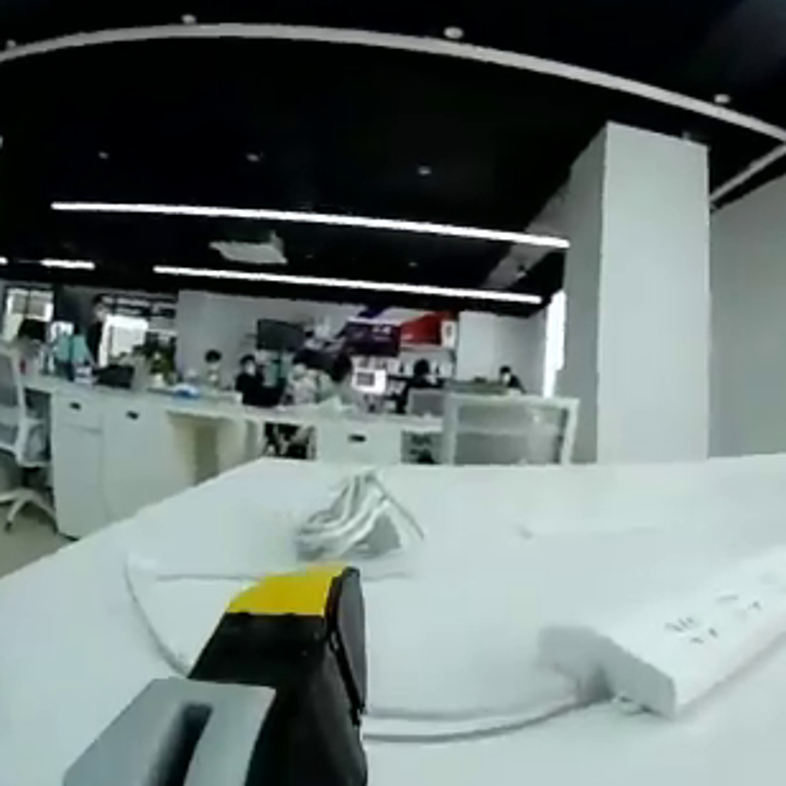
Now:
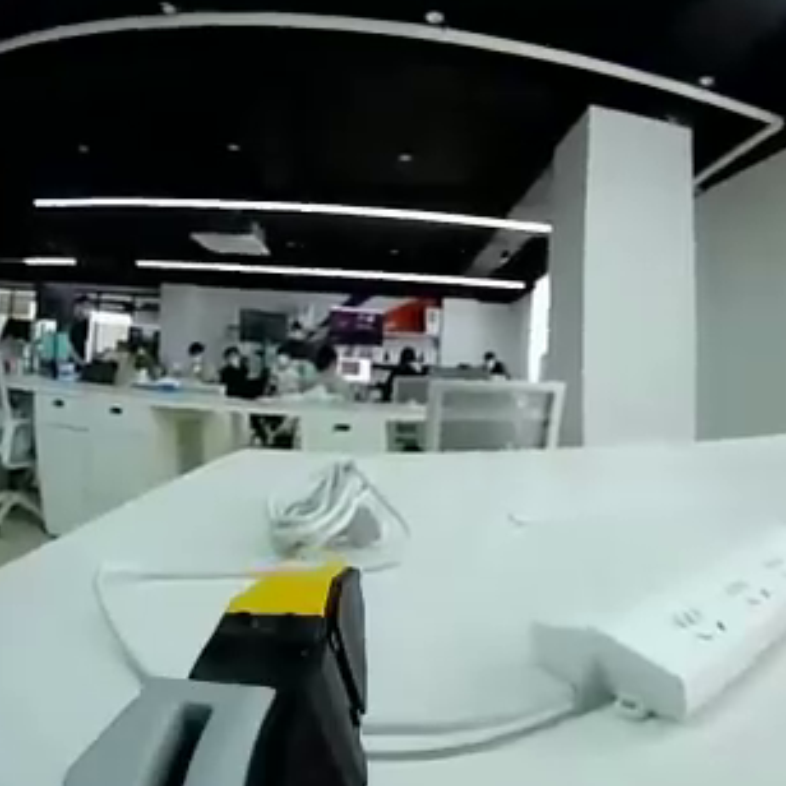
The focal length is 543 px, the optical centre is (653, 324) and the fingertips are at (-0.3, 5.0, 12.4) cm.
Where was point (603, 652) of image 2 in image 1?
[603, 652]
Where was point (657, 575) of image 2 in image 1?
[657, 584]
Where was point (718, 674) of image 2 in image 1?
[708, 677]
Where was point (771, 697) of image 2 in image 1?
[757, 699]
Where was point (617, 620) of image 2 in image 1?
[617, 624]
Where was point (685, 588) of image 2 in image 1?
[682, 597]
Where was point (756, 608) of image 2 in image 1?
[747, 617]
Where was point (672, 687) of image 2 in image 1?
[664, 687]
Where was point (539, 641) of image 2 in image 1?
[546, 643]
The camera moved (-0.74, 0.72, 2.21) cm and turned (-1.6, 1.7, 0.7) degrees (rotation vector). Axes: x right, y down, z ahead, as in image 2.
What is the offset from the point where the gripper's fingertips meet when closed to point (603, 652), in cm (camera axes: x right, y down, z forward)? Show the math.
In image 1: (603, 652)
Lens distortion: too large to triangulate
Estimated depth ≈ 20.1 cm
Right of the camera ≈ -2.1 cm
Down from the camera ≈ 14.0 cm
From the fingertips = (right, down, depth) - fingertips = (-2.1, 14.0, 20.1) - (-0.3, 5.0, 12.4) = (-1.8, 9.0, 7.7) cm
Would the fingertips close on that exact spot? no
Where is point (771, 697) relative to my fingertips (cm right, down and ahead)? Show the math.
In image 1: (757, 699)
Lens distortion: too large to triangulate
Estimated depth ≈ 19.1 cm
Right of the camera ≈ 5.2 cm
Down from the camera ≈ 16.2 cm
From the fingertips = (right, down, depth) - fingertips = (5.2, 16.2, 19.1) - (-0.3, 5.0, 12.4) = (5.5, 11.2, 6.7) cm
Would the fingertips close on that exact spot? no
